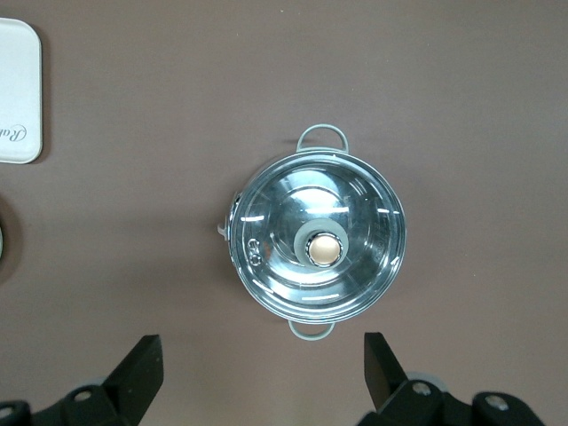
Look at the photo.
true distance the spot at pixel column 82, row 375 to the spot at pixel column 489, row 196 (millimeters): 795
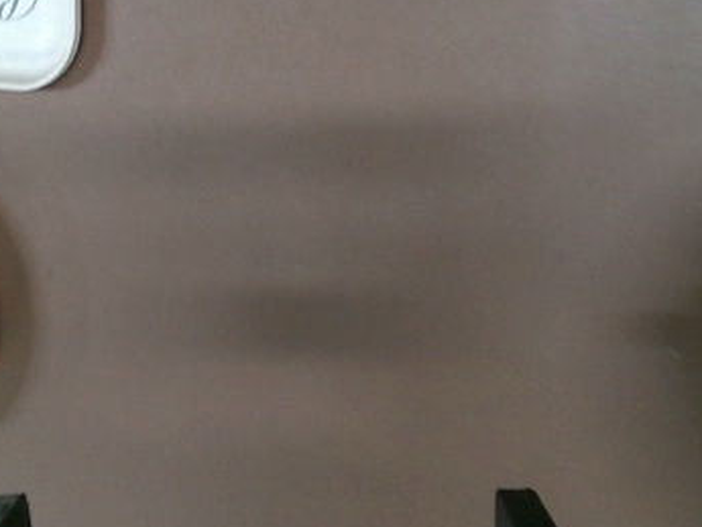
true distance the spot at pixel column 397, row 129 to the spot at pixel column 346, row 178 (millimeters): 34
